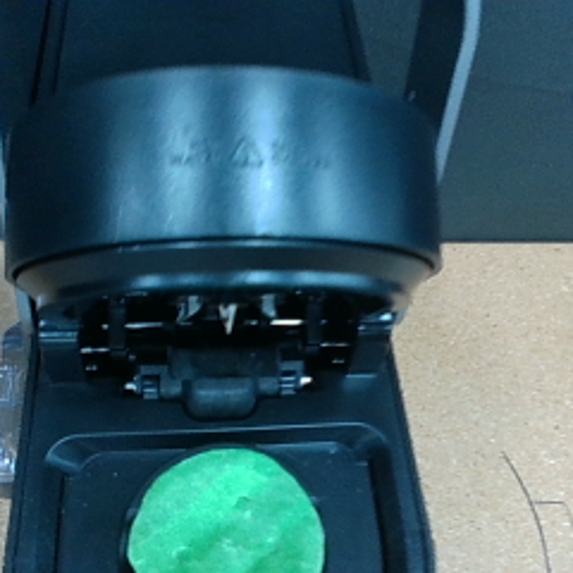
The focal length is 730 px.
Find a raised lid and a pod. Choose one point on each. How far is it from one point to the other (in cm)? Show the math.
Raised lid: pixel (218, 180), depth ≈ 13.5 cm
Pod: pixel (225, 514), depth ≈ 21.0 cm
Offset in the image plane ≈ 8.5 cm
Depth offset = 21.0 − 13.5 = 7.5 cm
Straight-line distance = √(offset in the image plane² + depth offset²) = √(8.5² + 7.5²) = 11.3 cm
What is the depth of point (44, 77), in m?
0.256
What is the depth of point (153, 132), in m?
0.136
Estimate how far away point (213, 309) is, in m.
0.198
